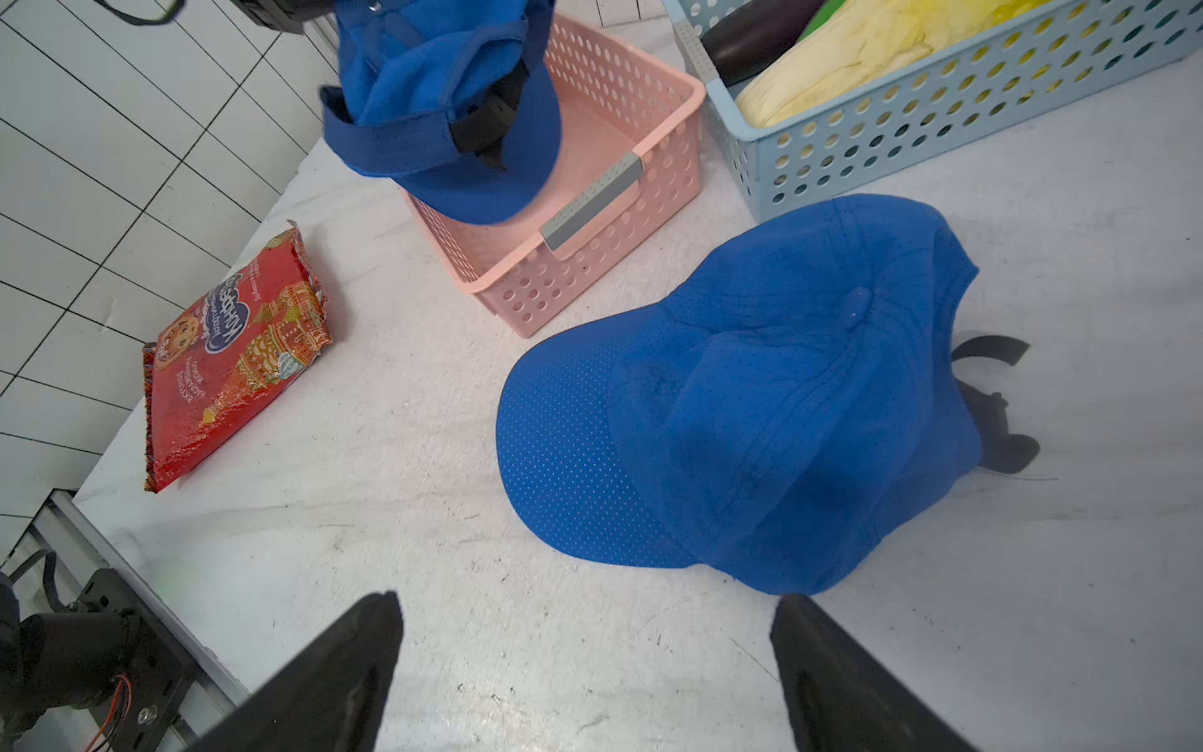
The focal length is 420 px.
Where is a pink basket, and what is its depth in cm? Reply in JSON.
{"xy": [624, 178], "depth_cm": 28.0}
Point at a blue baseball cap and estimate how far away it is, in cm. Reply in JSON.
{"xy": [737, 427], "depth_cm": 18.3}
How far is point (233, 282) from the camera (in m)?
0.495
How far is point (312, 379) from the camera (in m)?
0.438
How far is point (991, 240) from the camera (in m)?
0.259
